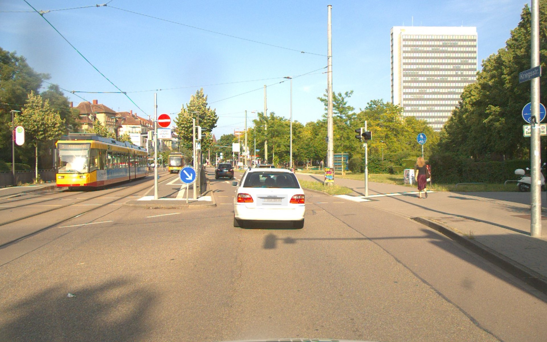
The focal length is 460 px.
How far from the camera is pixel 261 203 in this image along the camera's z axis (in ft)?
34.1

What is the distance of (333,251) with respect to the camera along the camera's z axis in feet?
27.1

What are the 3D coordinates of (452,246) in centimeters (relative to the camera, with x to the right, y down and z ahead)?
(330, 141, 870)

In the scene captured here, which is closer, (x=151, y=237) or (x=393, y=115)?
(x=151, y=237)

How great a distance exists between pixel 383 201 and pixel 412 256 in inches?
427

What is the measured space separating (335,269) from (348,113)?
41.1 metres

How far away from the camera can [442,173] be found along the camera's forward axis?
2994 centimetres

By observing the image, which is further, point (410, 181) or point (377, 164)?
point (377, 164)

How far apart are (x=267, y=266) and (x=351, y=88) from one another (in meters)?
42.9

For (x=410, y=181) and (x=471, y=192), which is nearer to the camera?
(x=471, y=192)

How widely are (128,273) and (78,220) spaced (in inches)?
276

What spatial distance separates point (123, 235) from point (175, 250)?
7.72 feet

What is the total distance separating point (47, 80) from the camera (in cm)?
5112

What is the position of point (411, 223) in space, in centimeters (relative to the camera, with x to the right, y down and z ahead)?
(348, 138, 1198)

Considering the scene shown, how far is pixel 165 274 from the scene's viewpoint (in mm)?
6391

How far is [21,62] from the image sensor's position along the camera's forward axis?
50252 mm

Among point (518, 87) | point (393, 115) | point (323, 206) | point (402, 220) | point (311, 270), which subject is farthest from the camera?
point (393, 115)

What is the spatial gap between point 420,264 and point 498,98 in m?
34.6

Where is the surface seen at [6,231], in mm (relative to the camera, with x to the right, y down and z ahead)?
(-6205, 1384, 10533)

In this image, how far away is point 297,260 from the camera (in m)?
7.43

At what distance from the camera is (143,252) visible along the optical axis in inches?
317

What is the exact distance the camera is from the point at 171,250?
8109 millimetres

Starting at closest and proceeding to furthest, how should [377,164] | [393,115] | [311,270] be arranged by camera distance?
[311,270]
[377,164]
[393,115]
